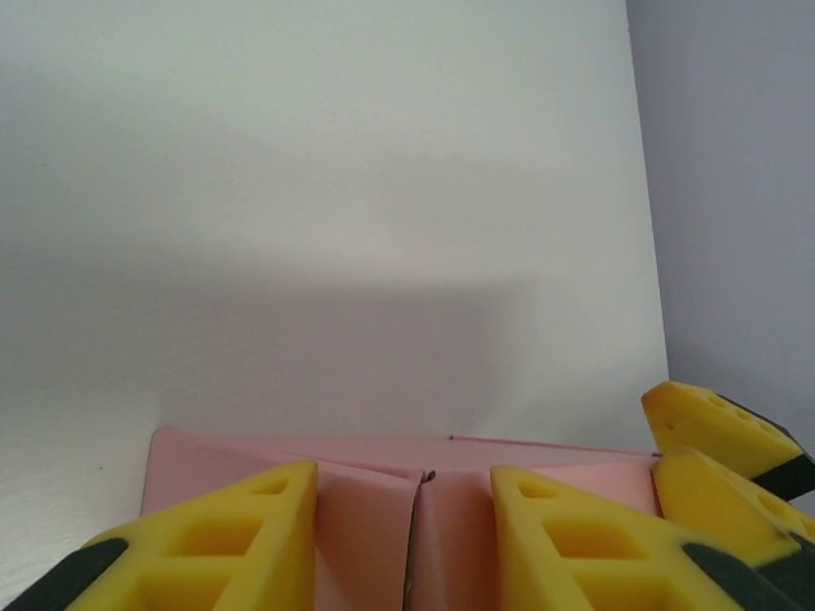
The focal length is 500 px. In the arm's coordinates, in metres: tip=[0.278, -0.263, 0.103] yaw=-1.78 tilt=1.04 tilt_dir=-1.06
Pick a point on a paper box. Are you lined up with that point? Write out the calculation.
Paper box: pixel (371, 511)
Where the gripper would land, going straight down: (413, 490)
Gap right in the image ≈ -0.012 m
Gap up in the image ≈ -0.001 m
Image right, in the arm's axes = (cos(yaw), sin(yaw)) = (cos(-1.78), sin(-1.78)) = (-0.208, -0.978)
Image up, in the arm's axes = (-sin(yaw), cos(yaw)) = (0.978, -0.208)
Move = gap right × image right + gap up × image up = -0.012 × (-0.208, -0.978) + (-0.001) × (0.978, -0.208) = (0.002, 0.012) m
Target = tip + move = (0.278, -0.263) + (0.002, 0.012) = (0.280, -0.251) m
Length of the move = √(0.002² + 0.012²) = 0.012 m
Lined up (within 0.02 m)? 0.012 < 0.02, so yes
